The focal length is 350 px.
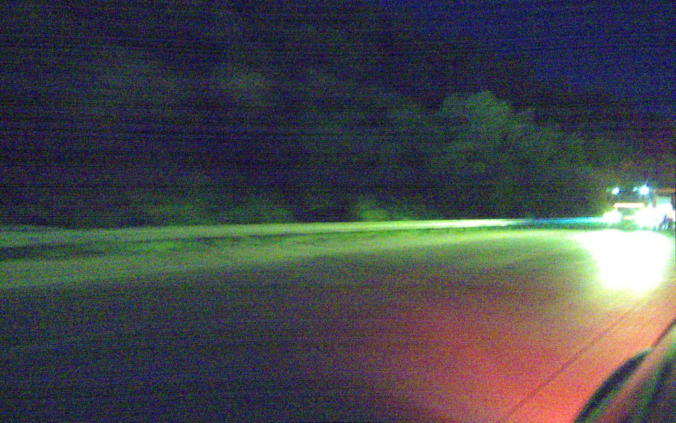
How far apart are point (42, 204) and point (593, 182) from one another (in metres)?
50.9

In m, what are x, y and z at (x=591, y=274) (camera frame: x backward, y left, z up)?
(-7.96, -5.87, -1.47)

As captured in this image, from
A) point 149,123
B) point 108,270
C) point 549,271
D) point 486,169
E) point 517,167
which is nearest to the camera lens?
point 108,270

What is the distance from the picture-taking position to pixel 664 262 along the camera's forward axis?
1012 centimetres

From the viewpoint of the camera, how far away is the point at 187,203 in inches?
556

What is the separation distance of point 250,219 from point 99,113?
700 cm

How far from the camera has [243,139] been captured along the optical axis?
20.3 m

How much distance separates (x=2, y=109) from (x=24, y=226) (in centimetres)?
433

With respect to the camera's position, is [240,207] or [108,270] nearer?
[108,270]

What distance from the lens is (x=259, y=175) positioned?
18330 mm

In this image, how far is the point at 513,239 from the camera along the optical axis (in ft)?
54.8

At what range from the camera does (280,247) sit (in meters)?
12.3

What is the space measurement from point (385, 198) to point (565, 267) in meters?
12.9

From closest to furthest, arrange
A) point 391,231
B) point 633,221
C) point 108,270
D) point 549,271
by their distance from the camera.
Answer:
1. point 108,270
2. point 549,271
3. point 391,231
4. point 633,221

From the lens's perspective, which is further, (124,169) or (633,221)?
(633,221)

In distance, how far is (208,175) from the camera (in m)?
16.6

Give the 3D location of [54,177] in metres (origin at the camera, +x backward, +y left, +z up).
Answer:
(-11.79, 9.41, 0.96)

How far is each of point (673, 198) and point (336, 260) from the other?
37.2m

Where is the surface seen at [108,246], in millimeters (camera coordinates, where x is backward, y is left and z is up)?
(-11981, 7709, -1274)

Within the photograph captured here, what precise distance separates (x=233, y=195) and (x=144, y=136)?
225 inches

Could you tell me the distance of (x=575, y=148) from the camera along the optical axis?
180 feet

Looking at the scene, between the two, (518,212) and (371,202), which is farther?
(518,212)

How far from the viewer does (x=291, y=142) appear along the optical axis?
2167cm
